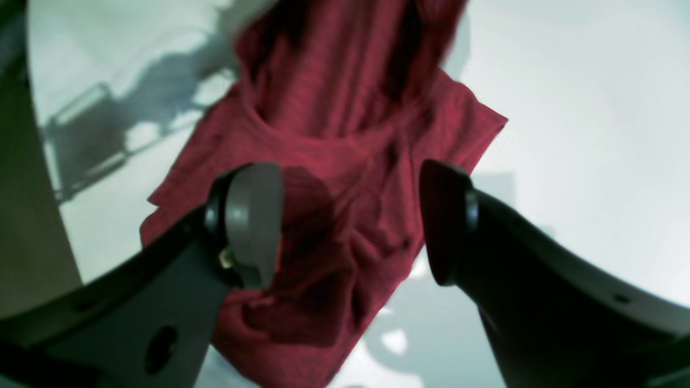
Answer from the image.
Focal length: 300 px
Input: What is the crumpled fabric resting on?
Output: A white surface
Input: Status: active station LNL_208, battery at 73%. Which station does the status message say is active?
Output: LNL_208
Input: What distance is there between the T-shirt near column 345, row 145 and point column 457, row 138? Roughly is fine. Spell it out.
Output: Seventy-eight millimetres
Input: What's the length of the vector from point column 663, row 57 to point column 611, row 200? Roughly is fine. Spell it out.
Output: One hundred two millimetres
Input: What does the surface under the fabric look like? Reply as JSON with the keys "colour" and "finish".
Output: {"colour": "white", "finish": "glossy"}
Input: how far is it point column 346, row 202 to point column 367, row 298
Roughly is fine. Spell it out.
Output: Sixty-five millimetres
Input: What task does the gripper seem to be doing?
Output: It seems to be handling or folding a piece of fabric.
